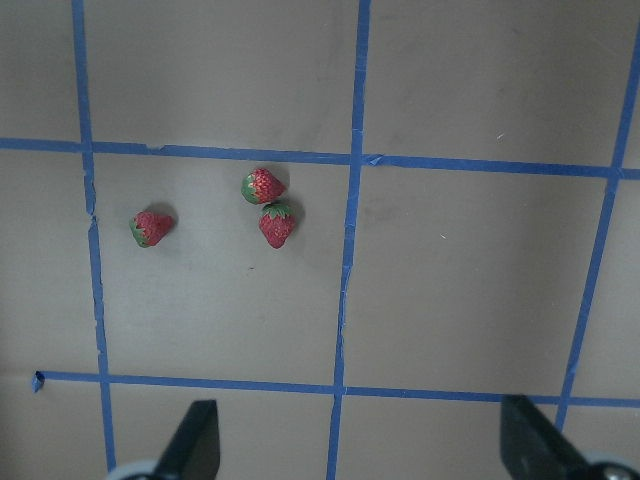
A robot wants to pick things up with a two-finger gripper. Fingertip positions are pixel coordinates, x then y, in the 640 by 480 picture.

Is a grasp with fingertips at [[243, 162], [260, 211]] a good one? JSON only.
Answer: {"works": true}

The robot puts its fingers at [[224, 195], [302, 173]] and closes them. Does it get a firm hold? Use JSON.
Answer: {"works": true}

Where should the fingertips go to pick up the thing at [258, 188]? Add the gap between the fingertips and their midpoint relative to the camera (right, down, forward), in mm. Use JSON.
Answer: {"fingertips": [[256, 157], [270, 210]], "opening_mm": 49, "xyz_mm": [-52, -52, 419]}

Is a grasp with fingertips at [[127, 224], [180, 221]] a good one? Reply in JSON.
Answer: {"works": true}

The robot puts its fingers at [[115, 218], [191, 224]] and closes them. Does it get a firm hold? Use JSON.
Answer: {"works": true}

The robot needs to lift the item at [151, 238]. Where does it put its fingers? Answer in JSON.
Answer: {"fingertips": [[136, 201], [170, 248]]}

